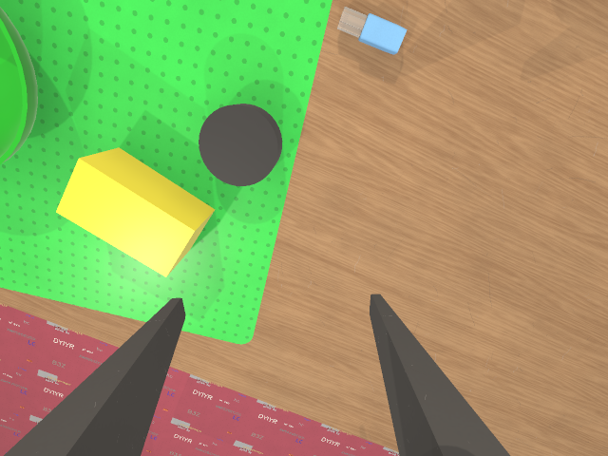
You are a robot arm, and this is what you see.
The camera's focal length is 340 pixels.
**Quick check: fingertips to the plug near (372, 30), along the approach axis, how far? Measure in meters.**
~0.134 m

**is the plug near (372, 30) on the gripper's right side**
Yes

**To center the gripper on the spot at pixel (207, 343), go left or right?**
Left

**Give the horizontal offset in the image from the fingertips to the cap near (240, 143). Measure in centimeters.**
3.0 cm left

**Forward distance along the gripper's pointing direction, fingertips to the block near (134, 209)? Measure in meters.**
~0.105 m

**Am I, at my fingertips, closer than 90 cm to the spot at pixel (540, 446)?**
Yes

